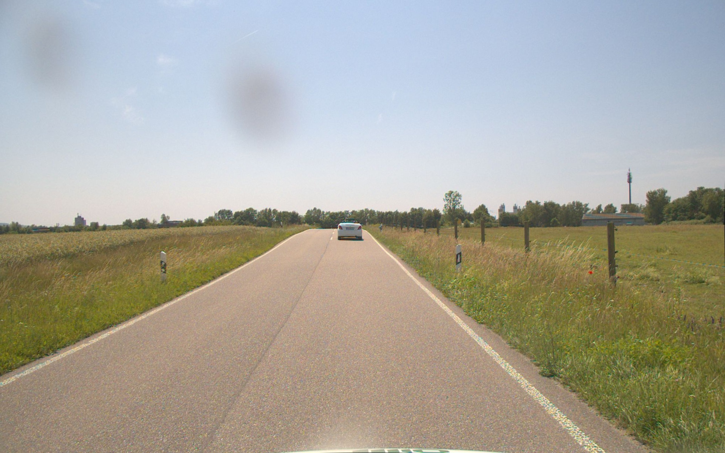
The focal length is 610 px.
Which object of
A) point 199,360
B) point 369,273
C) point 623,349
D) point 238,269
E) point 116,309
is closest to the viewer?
point 623,349

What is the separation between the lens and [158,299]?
483 inches

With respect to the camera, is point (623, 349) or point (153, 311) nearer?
point (623, 349)

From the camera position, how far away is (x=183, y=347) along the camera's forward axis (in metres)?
7.66

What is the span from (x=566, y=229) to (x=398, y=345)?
132 feet

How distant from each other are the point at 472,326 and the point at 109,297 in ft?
22.0

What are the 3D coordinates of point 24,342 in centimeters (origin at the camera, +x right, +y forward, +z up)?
(-427, 757, -142)

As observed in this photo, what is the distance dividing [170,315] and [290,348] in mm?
4232

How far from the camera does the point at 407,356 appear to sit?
690cm

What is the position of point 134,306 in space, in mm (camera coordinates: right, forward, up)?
(-4308, 11217, -1474)

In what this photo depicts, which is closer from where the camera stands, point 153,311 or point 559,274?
point 153,311

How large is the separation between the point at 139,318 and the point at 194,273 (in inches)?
258

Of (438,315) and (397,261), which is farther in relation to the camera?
(397,261)

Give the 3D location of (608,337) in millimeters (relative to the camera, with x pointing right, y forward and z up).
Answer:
(2741, 6951, -1248)

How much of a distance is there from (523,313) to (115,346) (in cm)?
564

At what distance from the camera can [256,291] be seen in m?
13.8

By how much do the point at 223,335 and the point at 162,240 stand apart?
84.3ft

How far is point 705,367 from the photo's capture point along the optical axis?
19.5 feet

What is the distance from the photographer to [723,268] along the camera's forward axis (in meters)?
16.1

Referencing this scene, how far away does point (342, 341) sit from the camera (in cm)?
775

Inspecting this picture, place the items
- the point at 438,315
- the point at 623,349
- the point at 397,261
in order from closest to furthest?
the point at 623,349 < the point at 438,315 < the point at 397,261

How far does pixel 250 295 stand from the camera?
12893mm

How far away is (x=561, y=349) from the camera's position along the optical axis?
643 cm
